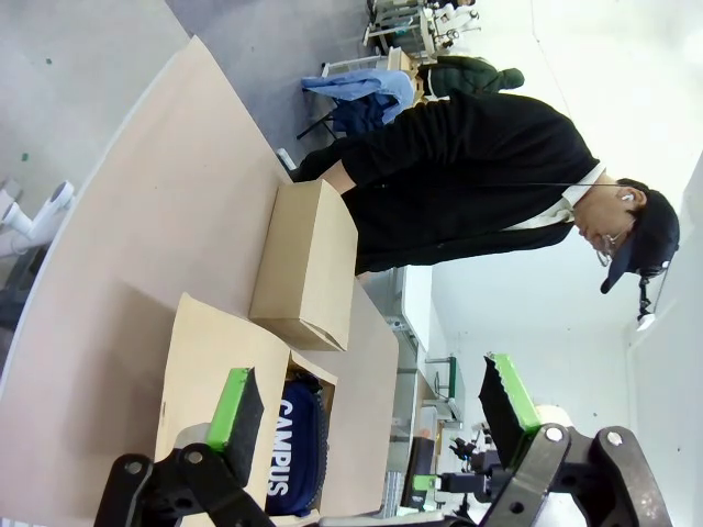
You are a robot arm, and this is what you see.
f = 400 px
what depth is the box at (x=214, y=374) at
Reply in plain English.
0.38 meters.
How far is the pouch at (x=291, y=440) from the box at (x=214, y=374)? Reply in plain English.
About 0.24 meters.
ok so the pouch at (x=291, y=440) and point (x=133, y=125), which one is further away from the camera in this shot
Reply in plain English.
The pouch at (x=291, y=440) is further away.
Would you say point (x=519, y=30) or point (x=159, y=127) is farther from the camera? Reply in plain English.
Point (x=519, y=30).
Estimate how far from the lens point (x=379, y=22) is. Reply in plain English.
It's about 3.74 meters away.
Report the depth value at point (x=405, y=348). Reply in plain English.
2.11 meters or so.
